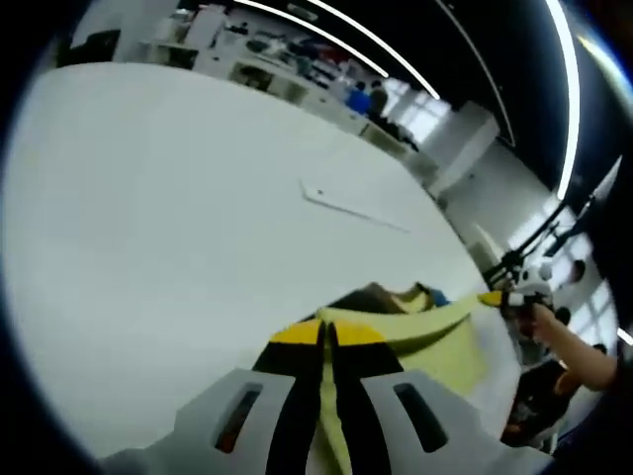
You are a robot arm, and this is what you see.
the grey pillar at (460, 148) depth estimate (centimetres): 322
the spot at (310, 136) depth from viewpoint (centimetres): 53
lens-to-white table at (158, 228) distance (centimetres): 15
measured depth of the spot at (359, 212) (centimetres): 37
depth separation the pale yellow garment at (435, 341) to the spot at (391, 114) (centimetres): 461
